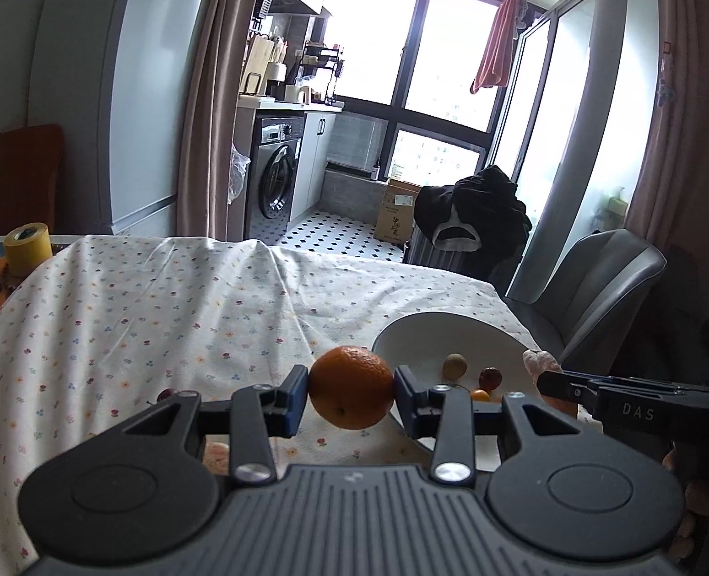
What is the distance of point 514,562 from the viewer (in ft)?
0.112

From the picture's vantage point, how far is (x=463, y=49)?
2.049 meters

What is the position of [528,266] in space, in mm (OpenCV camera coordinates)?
(691, -85, 1225)

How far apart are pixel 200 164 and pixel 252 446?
119.6 cm

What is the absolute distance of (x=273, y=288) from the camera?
41.3cm

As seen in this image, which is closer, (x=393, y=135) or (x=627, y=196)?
(x=627, y=196)

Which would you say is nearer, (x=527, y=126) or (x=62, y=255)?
(x=62, y=255)

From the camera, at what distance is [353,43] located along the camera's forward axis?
226.7 cm

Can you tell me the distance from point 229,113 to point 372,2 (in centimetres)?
203.3

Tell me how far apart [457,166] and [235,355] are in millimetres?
2693

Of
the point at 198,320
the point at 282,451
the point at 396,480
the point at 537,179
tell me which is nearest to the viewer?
the point at 396,480

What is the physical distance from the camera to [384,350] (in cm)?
31.3

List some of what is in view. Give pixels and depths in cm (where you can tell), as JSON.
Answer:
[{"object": "small greenish fruit", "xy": [454, 367], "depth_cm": 32.4}, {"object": "tiny orange fruit", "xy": [479, 395]}, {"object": "white bowl", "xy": [430, 337], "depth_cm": 35.7}, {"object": "little red fruit", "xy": [166, 394]}]

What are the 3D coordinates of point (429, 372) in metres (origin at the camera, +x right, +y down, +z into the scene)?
(0.076, 0.085, 0.333)

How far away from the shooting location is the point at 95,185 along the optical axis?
71.4 cm

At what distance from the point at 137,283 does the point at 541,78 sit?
6.702 ft

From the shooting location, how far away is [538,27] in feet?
4.754

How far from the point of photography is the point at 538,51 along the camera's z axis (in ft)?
4.943
